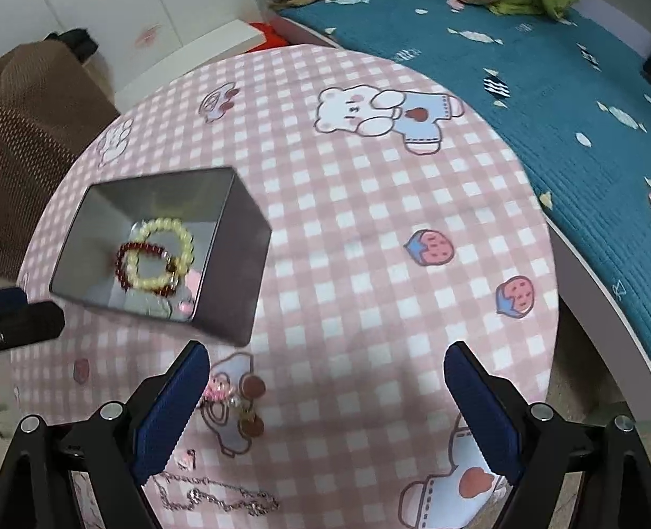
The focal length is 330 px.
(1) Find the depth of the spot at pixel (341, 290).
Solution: 8.2 inches.
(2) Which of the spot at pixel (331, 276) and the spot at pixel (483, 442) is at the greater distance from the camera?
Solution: The spot at pixel (331, 276).
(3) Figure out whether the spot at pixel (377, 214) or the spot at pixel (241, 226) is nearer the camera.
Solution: The spot at pixel (241, 226).
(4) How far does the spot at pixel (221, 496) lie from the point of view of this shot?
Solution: 6.5 inches.
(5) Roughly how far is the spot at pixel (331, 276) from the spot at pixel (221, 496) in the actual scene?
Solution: 6.6 inches.
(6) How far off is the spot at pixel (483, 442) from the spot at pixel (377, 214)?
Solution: 6.8 inches.
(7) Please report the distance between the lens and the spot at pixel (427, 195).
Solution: 8.8 inches.
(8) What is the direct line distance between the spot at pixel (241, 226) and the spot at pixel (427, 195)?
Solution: 5.2 inches.
